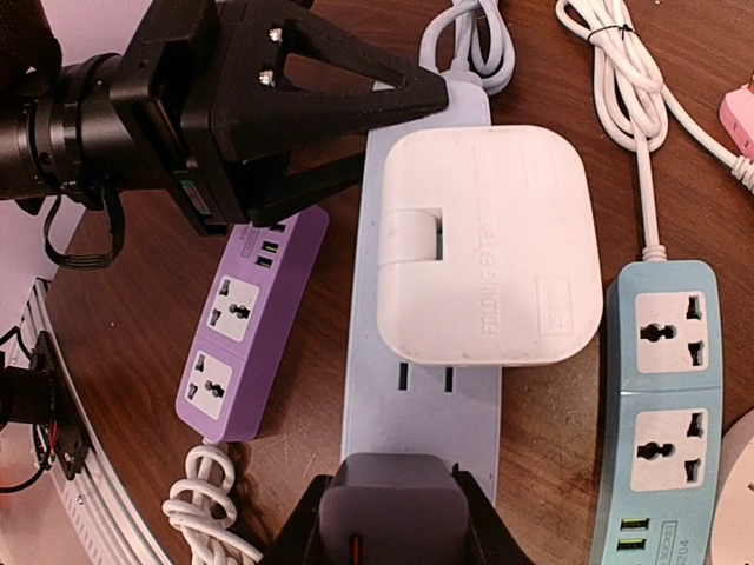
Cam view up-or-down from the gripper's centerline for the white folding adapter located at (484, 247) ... Up.
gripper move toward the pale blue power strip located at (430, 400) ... Right by 1 cm, up by 2 cm and forward by 2 cm.
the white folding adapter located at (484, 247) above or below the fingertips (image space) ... Above.
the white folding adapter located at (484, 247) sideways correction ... Right by 2 cm.
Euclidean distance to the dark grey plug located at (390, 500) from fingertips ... 3 cm.
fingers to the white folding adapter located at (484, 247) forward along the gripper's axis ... 2 cm.
